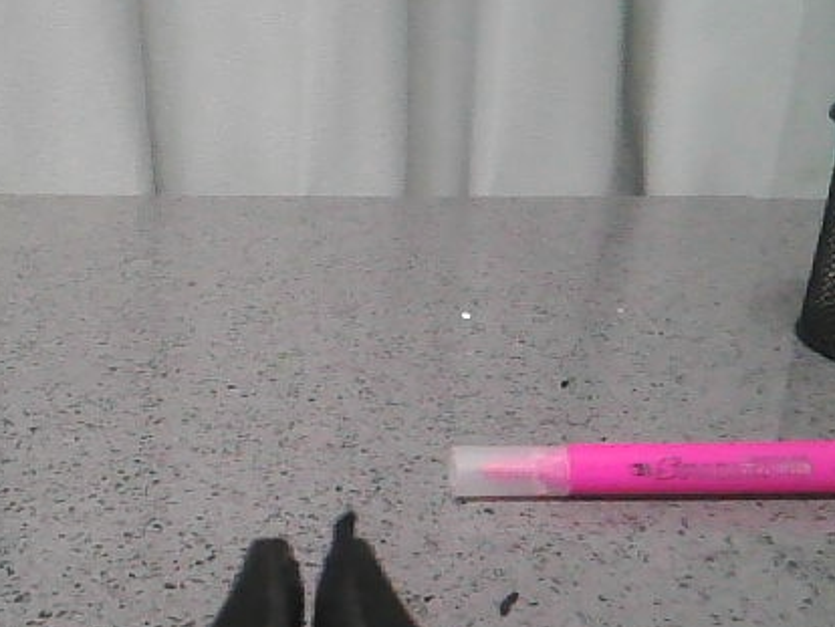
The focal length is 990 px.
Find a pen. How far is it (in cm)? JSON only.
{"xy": [666, 468], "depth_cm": 30.2}
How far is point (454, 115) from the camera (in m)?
0.635
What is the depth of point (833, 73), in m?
0.624
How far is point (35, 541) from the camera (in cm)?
28.0
